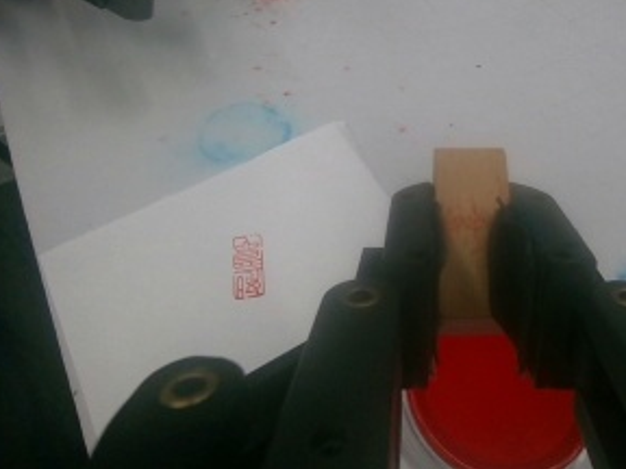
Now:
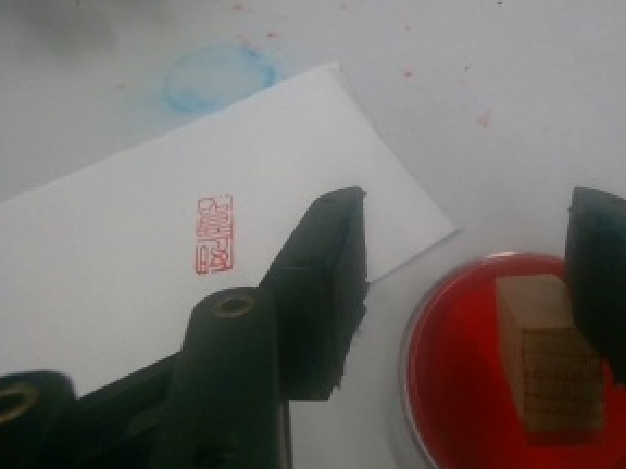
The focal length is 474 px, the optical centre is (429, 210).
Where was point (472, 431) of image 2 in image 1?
[454, 420]
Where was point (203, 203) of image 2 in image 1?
[237, 240]
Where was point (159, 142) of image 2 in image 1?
[198, 188]
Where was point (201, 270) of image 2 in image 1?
[238, 296]
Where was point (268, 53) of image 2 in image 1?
[285, 110]
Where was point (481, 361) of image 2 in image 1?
[461, 368]
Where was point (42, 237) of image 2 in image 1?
[108, 269]
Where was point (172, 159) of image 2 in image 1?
[210, 203]
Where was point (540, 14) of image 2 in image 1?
[512, 76]
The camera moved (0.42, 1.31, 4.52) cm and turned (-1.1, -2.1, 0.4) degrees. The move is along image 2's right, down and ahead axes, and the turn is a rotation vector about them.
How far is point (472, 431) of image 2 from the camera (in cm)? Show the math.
In image 1: (454, 420)
Lens distortion: small
Without the rotation = (454, 420) rotated by (1.1, 2.1, -0.4) degrees = (473, 410)
Parallax in y = 410 - 431 = -21 px
Pixels from centre = 410 - 210 = 200 px
Depth = (focal length * move down - pixels from centre * move ahead) / parallax = (474 * 1.31 - 200 * 4.52) / (-21) = (620.94 - 904) / (-21) = -283.06 / (-21) = 13.5 cm
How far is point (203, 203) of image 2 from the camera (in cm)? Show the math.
In image 1: (237, 240)
Lens distortion: small
Without the rotation = (237, 240) rotated by (1.1, 2.1, -0.4) degrees = (257, 232)
Parallax in x = 257 - 203 = 54 px
Pixels from centre = 257 - 429 = -172 px
Depth = (focal length * move right - pixels from centre * move ahead) / parallax = (474 * 0.42 - (-172) * 4.52) / 54 = (199.08 - (-777.44)) / 54 = 976.52 / 54 = 18.1 cm
